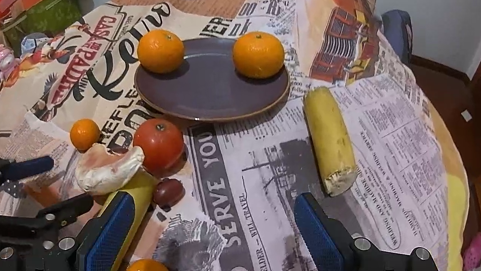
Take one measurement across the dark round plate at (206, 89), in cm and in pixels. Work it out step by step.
True size ≈ 19.0 cm
Opposite edges: (134, 79), (289, 79)
Size in pixels = 289 - 134 = 155 px
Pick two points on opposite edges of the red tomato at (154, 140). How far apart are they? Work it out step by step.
True size ≈ 4.6 cm
Opposite edges: (140, 125), (175, 163)
Size in pixels = √((175 - 140)² + (163 - 125)²) = 52 px
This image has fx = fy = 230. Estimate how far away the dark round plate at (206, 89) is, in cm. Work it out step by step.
Depth = focal length · true size / size in pixels = 230 · 19.0 / 155 = 28.2 cm
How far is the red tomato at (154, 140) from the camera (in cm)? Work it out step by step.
Depth = focal length · true size / size in pixels = 230 · 4.6 / 52 = 20.3 cm
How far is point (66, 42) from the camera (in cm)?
36.8
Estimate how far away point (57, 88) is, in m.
0.315
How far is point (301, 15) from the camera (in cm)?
37.3
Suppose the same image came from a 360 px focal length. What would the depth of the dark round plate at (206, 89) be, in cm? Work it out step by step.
Depth = focal length · true size / size in pixels = 360 · 19.0 / 155 = 44.1 cm
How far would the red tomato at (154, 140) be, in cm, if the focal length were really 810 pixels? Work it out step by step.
Depth = focal length · true size / size in pixels = 810 · 4.6 / 52 = 71.7 cm
